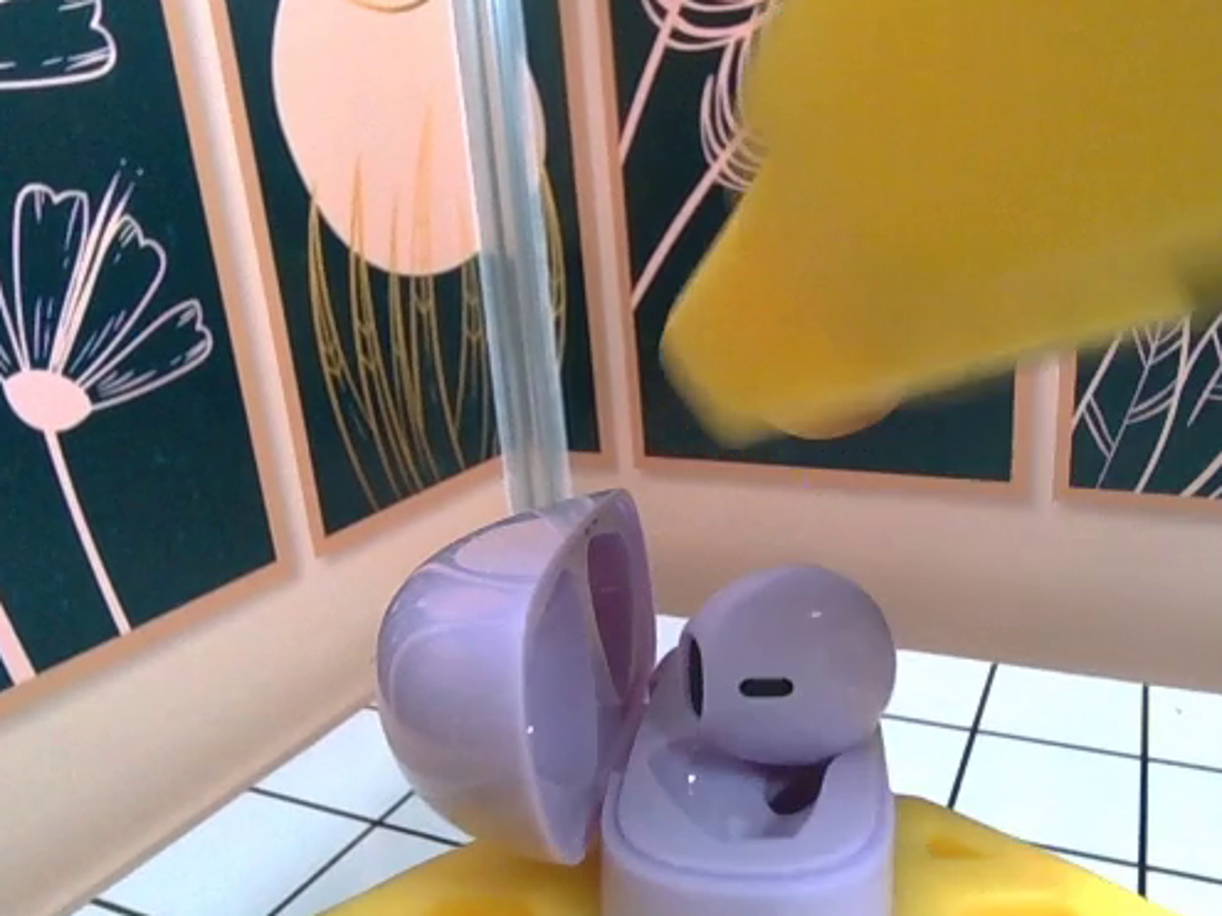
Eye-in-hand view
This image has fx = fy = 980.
<question>To line the lid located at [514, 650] up vertically with the lilac earbud located at [788, 655] in the picture, must the lid slide to the right?</question>
<answer>Yes.</answer>
<question>If the arm picks up the lilac earbud located at [788, 655] and sets it down on the lid, is its sideways motion in the image leftward?</question>
<answer>Yes.</answer>
